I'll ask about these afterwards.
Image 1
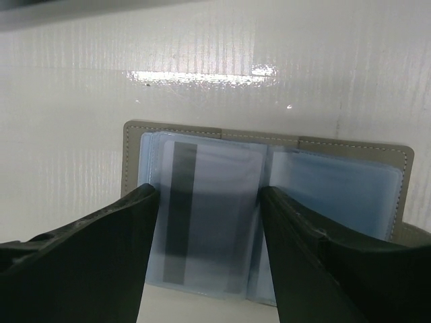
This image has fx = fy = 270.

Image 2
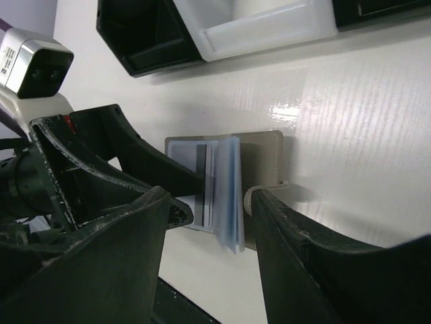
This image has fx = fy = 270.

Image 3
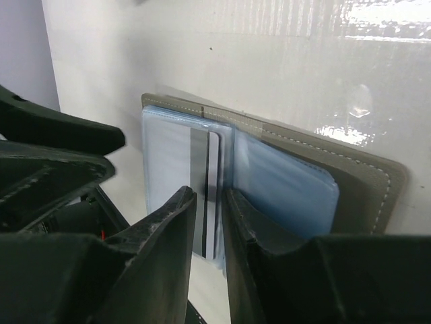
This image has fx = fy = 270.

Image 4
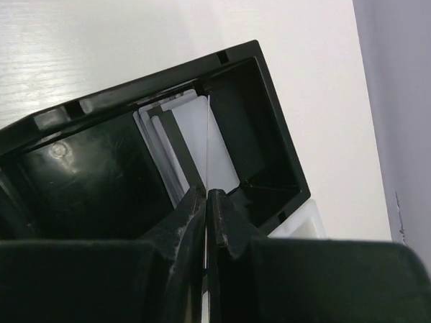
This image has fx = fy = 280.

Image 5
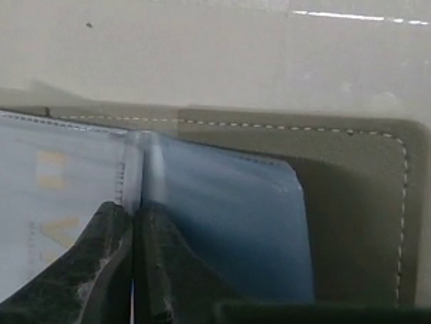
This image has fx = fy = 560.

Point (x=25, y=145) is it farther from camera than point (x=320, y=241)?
yes
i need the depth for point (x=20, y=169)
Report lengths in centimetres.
17.0 cm
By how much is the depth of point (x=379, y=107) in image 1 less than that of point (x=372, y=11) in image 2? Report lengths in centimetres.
2.6 cm
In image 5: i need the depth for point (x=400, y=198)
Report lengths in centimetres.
11.9 cm
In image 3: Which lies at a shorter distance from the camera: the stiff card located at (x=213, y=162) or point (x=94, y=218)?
the stiff card located at (x=213, y=162)
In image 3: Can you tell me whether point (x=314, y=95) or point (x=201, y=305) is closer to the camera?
point (x=314, y=95)
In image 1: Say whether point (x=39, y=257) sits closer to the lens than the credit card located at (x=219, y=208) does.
yes
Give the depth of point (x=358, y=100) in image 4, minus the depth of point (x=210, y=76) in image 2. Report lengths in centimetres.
10.5 cm
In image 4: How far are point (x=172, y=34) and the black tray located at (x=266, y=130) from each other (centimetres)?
11.8 cm
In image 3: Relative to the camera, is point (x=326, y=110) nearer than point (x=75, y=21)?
yes
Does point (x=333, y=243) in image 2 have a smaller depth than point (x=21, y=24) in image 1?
yes
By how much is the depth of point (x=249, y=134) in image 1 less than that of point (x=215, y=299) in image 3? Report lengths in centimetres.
4.9 cm
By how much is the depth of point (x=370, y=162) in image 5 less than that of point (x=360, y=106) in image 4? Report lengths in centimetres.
28.0 cm
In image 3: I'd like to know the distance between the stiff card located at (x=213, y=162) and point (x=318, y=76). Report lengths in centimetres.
6.8 cm
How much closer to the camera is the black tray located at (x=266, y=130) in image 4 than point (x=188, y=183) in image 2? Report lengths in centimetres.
4.7 cm
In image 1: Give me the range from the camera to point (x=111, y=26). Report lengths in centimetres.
15.2 cm
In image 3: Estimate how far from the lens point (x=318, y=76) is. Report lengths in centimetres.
10.0 cm
